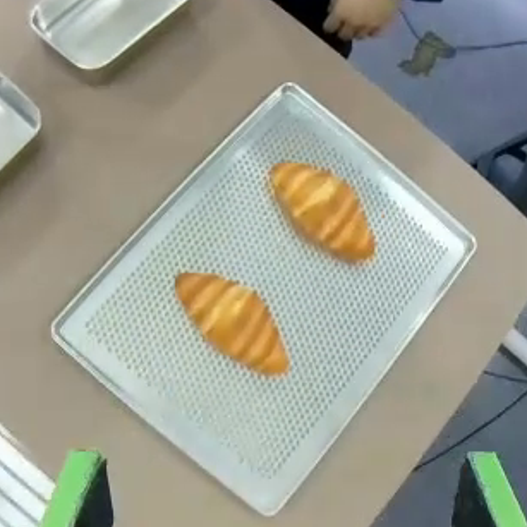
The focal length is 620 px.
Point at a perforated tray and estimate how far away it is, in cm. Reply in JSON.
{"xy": [251, 428], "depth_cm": 64.4}
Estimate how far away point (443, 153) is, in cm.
75.3
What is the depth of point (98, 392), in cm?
62.3
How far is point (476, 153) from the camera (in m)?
1.80
